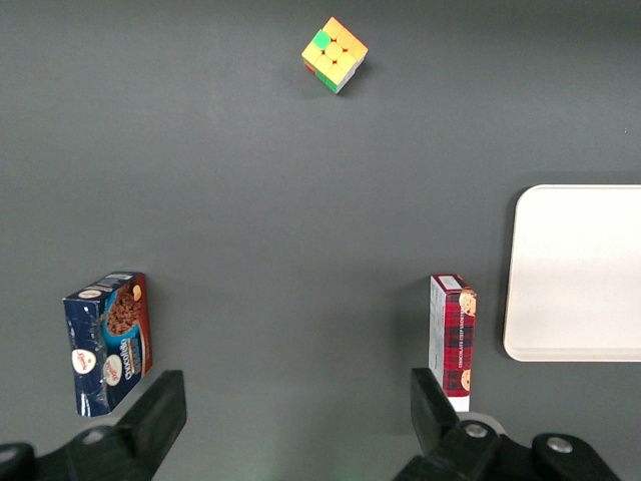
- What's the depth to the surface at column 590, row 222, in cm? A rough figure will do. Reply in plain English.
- The surface at column 590, row 222 lies at roughly 56 centimetres from the camera.
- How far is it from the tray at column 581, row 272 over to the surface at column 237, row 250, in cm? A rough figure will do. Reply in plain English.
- The direct distance between the tray at column 581, row 272 and the surface at column 237, row 250 works out to 51 centimetres.
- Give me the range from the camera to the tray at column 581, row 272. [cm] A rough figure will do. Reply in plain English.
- The camera is separated from the tray at column 581, row 272 by 57 centimetres.
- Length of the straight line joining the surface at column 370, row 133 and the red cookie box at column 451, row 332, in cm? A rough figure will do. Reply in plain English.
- The actual distance between the surface at column 370, row 133 and the red cookie box at column 451, row 332 is close to 29 centimetres.
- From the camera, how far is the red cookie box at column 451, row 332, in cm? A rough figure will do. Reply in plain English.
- Seen from the camera, the red cookie box at column 451, row 332 lies at a depth of 50 centimetres.
